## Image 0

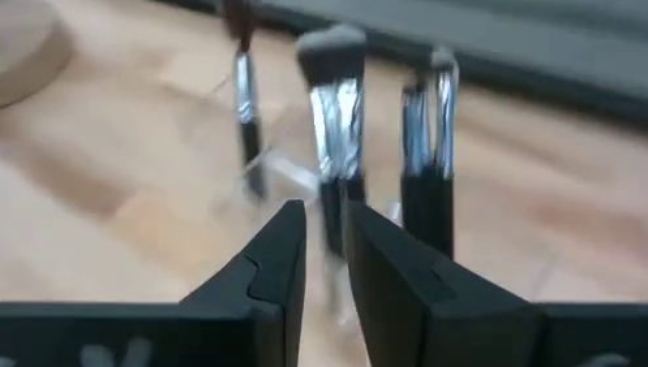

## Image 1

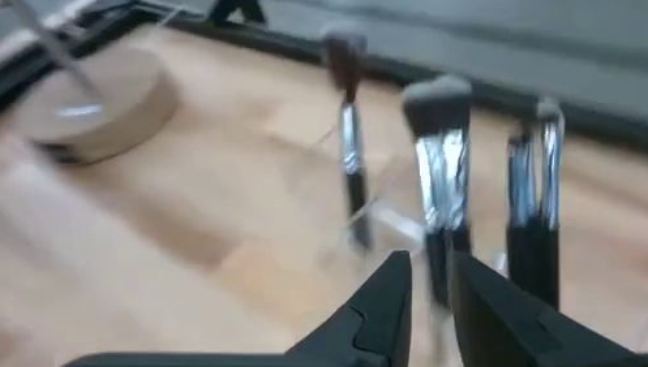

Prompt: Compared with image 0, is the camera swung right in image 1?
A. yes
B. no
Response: B.

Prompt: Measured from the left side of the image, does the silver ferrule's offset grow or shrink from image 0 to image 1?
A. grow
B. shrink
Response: A.

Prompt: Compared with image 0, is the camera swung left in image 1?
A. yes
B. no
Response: A.

